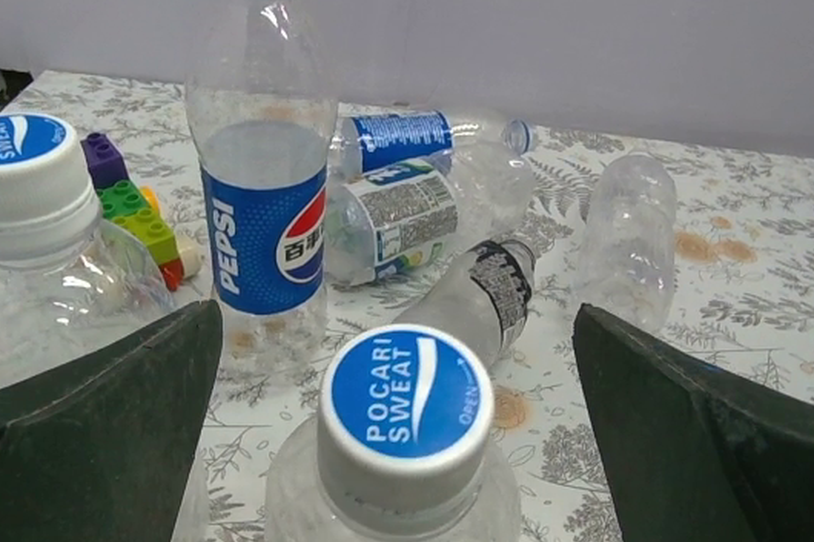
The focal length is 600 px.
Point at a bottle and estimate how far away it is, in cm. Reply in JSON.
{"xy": [260, 103], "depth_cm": 23.4}
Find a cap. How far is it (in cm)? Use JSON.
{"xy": [14, 180], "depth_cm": 13.1}
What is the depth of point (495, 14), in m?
0.569
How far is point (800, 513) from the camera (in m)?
0.065
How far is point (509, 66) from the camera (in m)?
0.601
